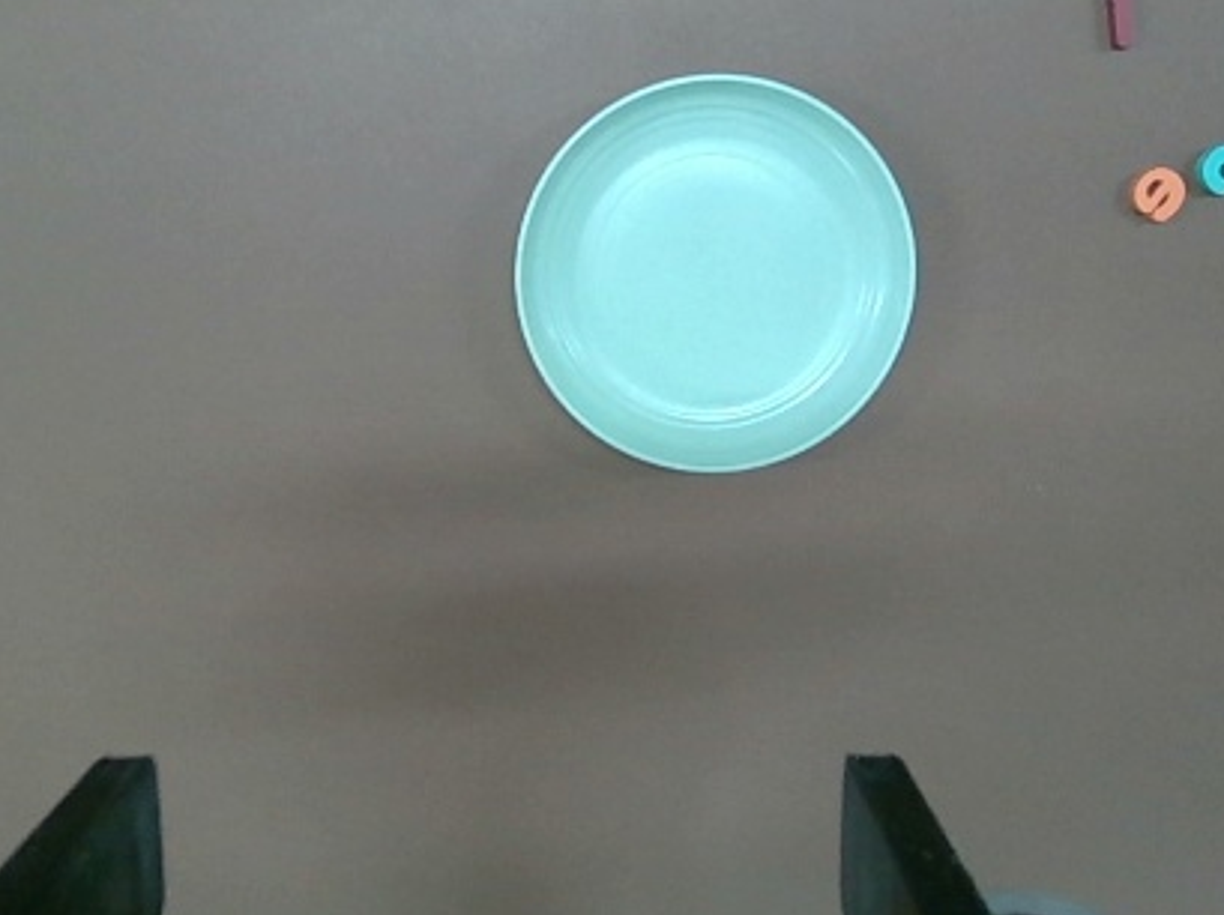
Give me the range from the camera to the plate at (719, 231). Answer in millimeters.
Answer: 585 mm
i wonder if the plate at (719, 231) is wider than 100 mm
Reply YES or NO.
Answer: YES
